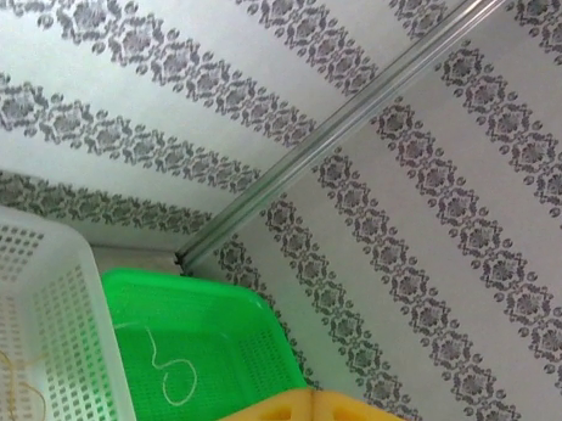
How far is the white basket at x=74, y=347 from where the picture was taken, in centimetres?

about 56cm

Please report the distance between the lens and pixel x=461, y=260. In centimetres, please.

about 72cm

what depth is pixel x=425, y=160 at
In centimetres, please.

about 77cm

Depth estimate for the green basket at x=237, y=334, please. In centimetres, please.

about 87cm

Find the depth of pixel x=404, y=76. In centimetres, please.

about 79cm

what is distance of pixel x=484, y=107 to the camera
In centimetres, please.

about 73cm

